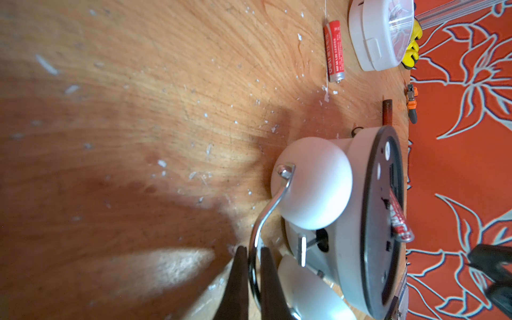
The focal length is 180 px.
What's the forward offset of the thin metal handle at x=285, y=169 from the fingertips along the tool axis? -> 1.6 centimeters
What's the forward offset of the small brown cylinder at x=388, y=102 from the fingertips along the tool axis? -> 26.3 centimeters
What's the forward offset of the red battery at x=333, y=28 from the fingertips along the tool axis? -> 12.9 centimeters
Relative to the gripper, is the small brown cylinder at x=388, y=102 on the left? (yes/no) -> no
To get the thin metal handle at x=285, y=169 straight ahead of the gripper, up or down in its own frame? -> up
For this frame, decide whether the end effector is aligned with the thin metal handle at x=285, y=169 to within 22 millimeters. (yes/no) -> no
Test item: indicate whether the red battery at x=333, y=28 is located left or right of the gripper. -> right
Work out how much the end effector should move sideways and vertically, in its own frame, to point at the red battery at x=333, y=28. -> right 6.6 centimeters / up 11.0 centimeters
